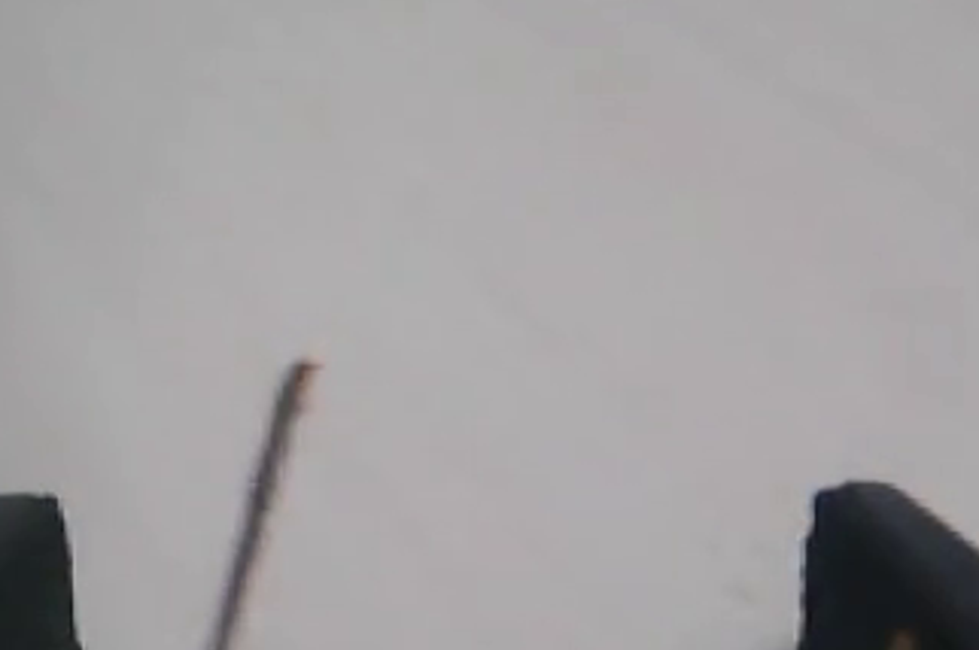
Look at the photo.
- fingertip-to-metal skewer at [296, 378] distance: 35.2cm
